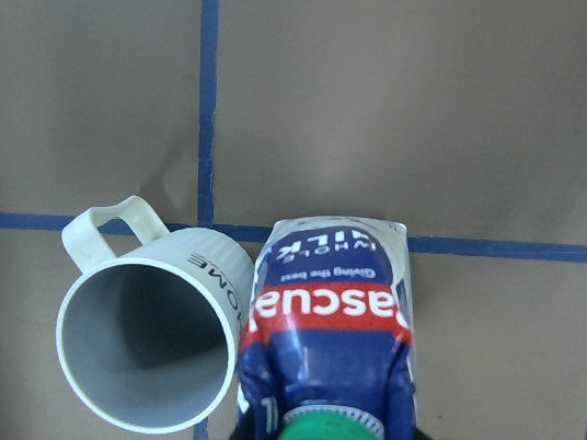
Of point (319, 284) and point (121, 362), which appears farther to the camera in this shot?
point (121, 362)

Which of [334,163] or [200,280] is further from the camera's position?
[334,163]

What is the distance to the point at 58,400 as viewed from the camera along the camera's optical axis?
1.108 feet

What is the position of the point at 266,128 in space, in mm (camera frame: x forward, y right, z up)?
(296, -16, 53)

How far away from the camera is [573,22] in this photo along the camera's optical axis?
0.27 m

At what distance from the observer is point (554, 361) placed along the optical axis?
0.30 metres

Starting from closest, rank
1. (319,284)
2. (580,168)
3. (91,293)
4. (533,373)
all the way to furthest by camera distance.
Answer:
(319,284) → (91,293) → (580,168) → (533,373)

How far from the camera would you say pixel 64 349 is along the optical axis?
9.11 inches

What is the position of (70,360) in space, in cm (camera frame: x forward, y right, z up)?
(23.5, -10.5, -6.6)

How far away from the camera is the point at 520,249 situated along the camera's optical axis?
0.30 metres

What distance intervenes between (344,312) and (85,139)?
235mm

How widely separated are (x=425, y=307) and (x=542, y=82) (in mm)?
142

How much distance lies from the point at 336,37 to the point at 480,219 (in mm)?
132

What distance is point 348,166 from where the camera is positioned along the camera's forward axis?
29.6 centimetres

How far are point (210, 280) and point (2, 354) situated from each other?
0.662 feet

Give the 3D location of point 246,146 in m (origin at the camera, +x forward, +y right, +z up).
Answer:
(0.299, -0.028, 0.044)

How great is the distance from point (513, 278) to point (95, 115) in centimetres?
26.6

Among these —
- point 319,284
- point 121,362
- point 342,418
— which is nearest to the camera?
point 342,418

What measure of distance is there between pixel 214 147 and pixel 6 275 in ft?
0.54

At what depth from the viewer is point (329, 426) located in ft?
0.39

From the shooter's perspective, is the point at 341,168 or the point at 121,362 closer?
the point at 121,362

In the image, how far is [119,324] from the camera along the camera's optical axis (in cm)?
27.5

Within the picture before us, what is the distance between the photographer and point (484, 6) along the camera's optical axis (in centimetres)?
27.6
